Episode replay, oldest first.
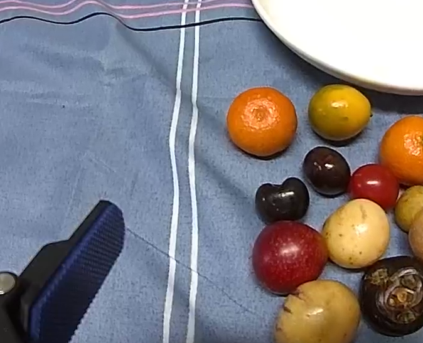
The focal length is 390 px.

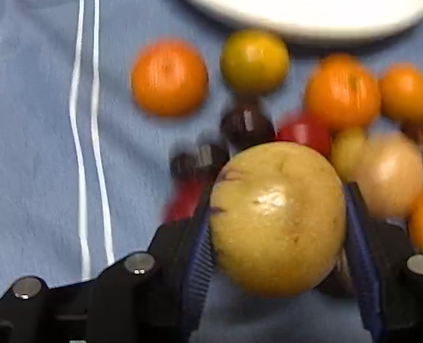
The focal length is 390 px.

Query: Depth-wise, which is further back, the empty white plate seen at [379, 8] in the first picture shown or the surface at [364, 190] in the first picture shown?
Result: the empty white plate seen at [379, 8] in the first picture shown
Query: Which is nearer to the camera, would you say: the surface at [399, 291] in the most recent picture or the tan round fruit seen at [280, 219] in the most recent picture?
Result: the surface at [399, 291] in the most recent picture
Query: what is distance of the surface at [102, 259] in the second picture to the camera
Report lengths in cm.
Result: 18.4 centimeters
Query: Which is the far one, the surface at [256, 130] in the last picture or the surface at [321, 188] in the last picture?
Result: the surface at [256, 130] in the last picture
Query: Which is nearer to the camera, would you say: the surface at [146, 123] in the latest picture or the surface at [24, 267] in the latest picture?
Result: the surface at [24, 267] in the latest picture
